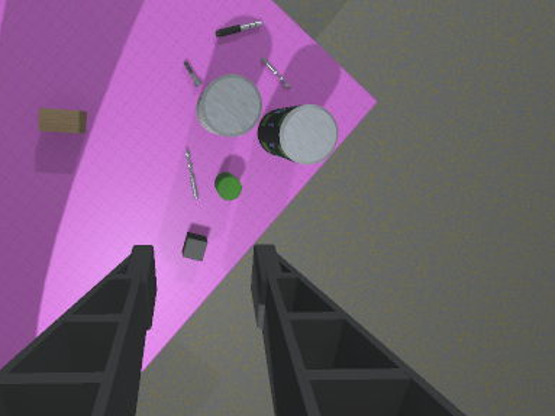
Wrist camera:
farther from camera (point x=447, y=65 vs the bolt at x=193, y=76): Point x=447, y=65
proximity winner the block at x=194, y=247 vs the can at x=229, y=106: The can
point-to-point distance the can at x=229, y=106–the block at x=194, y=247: 8.3in
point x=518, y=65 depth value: 55.5in
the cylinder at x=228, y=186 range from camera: 18.7in
